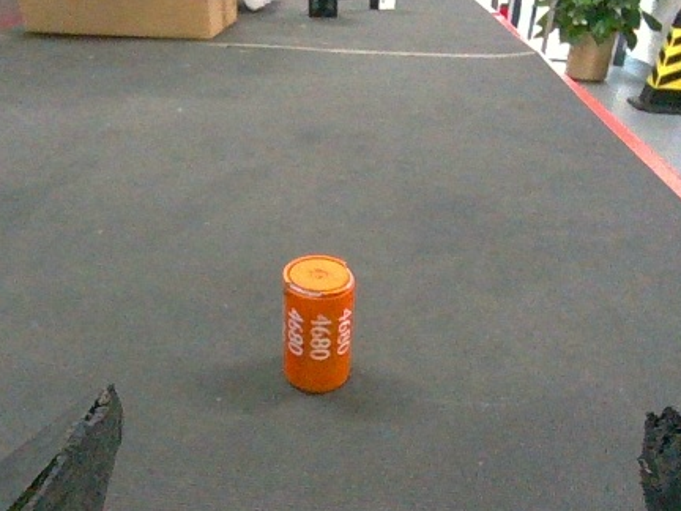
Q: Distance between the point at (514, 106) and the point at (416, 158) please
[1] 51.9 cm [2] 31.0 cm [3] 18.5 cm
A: 2
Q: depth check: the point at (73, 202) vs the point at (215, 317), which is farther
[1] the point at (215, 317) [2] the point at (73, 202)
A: 2
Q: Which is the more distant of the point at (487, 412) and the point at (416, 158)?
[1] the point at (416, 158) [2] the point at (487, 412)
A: 1
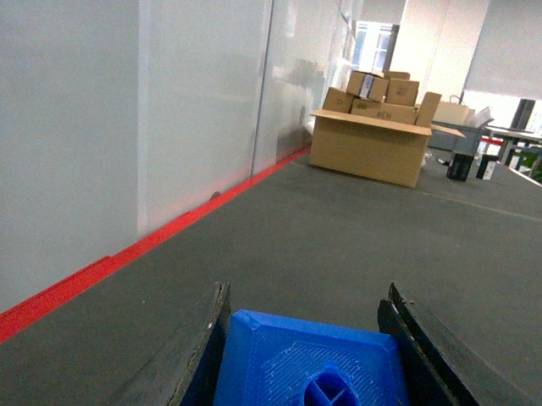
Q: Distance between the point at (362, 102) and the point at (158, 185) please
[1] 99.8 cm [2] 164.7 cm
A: 1
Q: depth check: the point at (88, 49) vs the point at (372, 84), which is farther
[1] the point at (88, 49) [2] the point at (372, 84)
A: 2
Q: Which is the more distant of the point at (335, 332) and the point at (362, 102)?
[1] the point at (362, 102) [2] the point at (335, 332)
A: 1
